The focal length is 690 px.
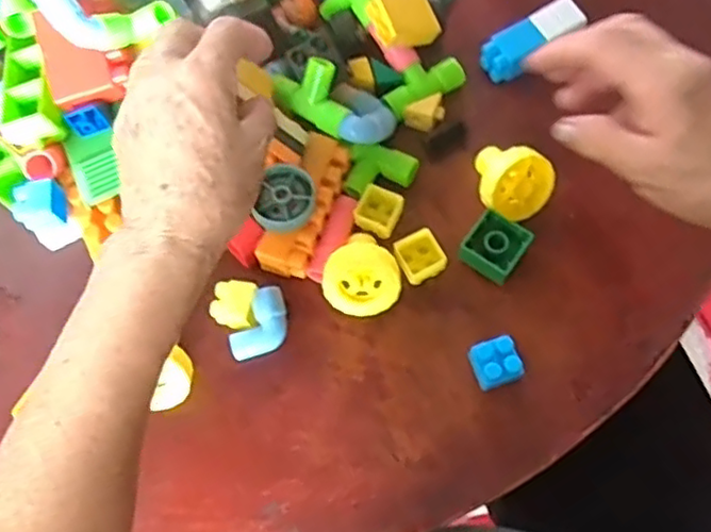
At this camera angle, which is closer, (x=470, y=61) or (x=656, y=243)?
(x=656, y=243)

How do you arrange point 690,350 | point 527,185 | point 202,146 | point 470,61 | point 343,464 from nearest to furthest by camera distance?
point 202,146
point 343,464
point 527,185
point 470,61
point 690,350

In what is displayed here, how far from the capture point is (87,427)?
255 millimetres

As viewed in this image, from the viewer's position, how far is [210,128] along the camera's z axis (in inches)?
11.96

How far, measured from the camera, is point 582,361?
15.74 inches

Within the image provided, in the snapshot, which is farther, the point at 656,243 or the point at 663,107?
the point at 656,243

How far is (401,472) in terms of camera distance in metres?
0.378

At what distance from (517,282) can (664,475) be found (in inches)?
6.46

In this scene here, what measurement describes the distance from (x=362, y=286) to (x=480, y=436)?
10.8 centimetres

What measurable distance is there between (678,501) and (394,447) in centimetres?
19.8

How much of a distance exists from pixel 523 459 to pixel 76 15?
35.2 centimetres

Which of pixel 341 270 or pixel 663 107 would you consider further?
pixel 341 270

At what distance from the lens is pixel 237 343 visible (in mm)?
402

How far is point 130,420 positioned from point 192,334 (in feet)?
0.449

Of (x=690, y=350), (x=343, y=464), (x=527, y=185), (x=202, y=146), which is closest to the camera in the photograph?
(x=202, y=146)

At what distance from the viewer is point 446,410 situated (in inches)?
15.37

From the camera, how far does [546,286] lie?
0.414m

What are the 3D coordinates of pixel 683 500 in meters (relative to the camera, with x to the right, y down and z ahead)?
(0.209, 0.150, 0.437)

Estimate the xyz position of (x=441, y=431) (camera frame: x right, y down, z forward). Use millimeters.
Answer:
(48, 93, 385)

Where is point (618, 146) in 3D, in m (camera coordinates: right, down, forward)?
(0.128, -0.058, 0.333)

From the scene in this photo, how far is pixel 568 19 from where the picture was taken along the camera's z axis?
469mm

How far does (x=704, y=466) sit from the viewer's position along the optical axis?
0.444m

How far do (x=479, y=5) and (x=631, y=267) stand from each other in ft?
0.764
